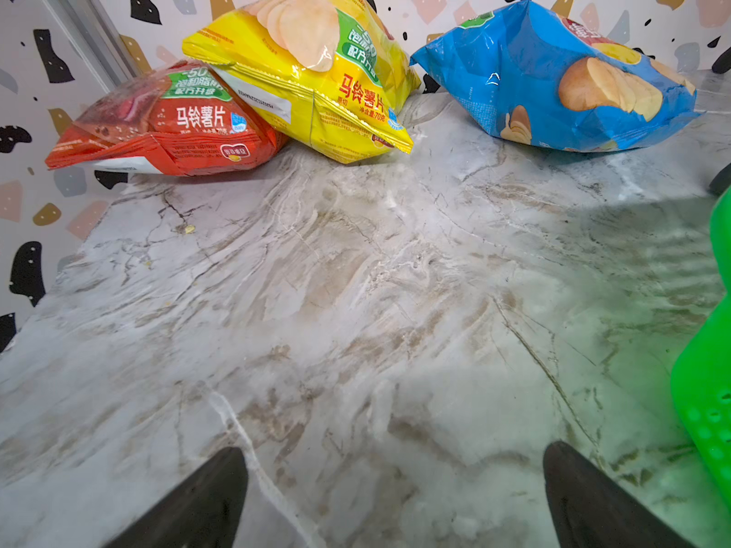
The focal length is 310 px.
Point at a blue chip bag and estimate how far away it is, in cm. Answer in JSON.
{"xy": [552, 86], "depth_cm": 22.1}
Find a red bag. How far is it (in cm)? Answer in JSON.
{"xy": [172, 124], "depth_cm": 22.4}
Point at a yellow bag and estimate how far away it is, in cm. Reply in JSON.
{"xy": [312, 60], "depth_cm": 21.5}
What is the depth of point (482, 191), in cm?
25.8
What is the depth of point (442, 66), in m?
0.29
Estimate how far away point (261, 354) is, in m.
0.18
